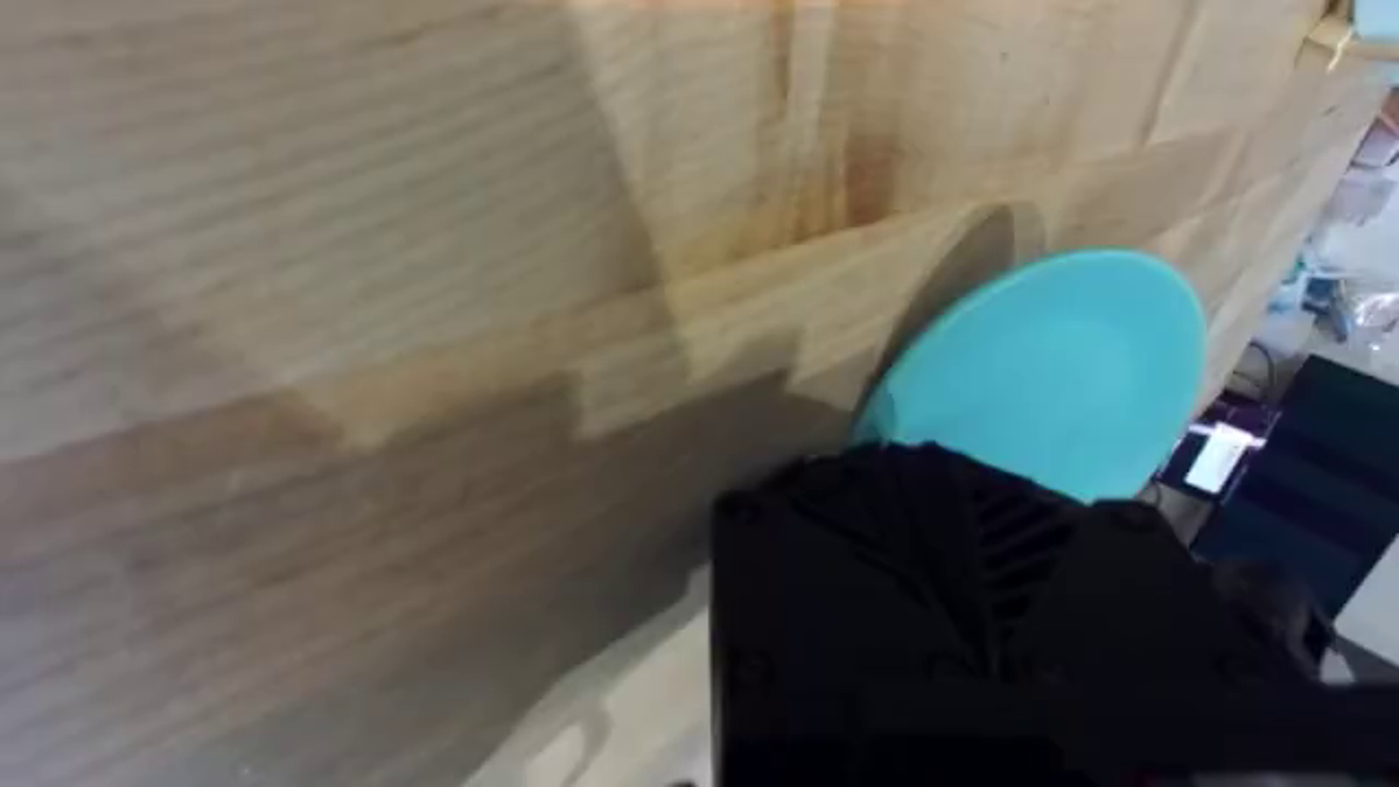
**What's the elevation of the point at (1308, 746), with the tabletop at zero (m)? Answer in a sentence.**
Its height is 0.095 metres.

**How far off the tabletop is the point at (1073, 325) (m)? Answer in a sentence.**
Its height is 0.034 metres.

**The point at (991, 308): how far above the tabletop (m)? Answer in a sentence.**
It's 0.021 metres up.

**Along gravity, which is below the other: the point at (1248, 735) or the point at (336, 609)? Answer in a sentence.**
The point at (336, 609) is lower.

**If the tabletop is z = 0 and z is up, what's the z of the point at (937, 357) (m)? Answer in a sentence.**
Its height is 0.017 metres.

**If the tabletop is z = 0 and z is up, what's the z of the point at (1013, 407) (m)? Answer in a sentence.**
It's 0.030 metres up.

